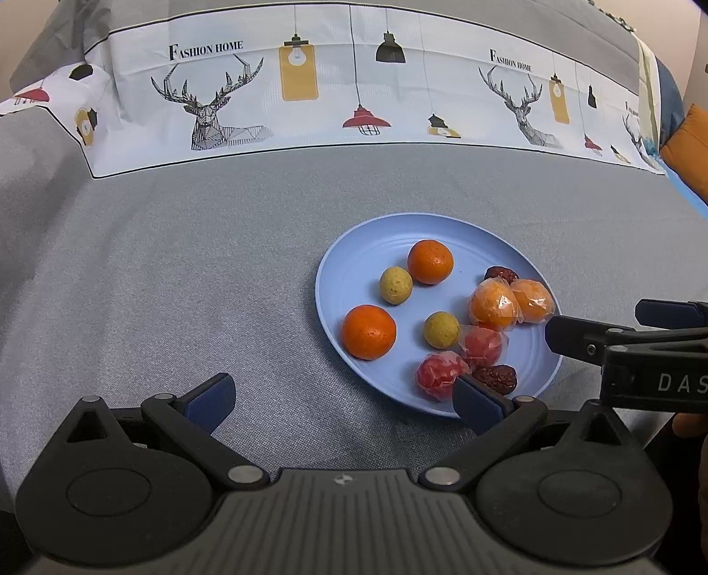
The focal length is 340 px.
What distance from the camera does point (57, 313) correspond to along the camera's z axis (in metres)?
0.214

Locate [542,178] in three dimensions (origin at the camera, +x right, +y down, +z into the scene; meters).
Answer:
(0.309, -0.180, 0.468)

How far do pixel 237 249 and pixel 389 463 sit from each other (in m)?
0.220

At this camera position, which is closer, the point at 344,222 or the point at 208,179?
the point at 344,222

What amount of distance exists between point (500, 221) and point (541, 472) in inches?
13.92

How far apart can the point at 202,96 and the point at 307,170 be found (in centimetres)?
25.8

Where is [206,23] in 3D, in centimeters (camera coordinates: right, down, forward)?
(-24.0, -44.3, 38.8)

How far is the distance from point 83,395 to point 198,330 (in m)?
0.106

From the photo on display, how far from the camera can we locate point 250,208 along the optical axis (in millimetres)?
339

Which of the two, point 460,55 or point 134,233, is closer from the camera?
point 134,233

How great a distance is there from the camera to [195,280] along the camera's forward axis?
262mm

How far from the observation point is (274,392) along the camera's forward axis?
0.667ft

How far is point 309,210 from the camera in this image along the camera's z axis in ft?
1.131

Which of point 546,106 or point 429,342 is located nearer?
point 429,342

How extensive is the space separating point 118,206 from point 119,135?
0.199m

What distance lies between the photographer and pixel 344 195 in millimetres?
367

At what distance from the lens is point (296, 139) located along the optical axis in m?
0.455

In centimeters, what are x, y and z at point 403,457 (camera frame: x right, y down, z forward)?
(3.0, 10.0, 18.0)

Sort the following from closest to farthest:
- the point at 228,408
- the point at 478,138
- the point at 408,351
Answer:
the point at 228,408 < the point at 408,351 < the point at 478,138

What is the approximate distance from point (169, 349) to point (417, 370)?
17.3cm

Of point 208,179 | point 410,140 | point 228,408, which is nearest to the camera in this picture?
point 228,408

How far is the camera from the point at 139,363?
201 mm

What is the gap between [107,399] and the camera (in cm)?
17.6
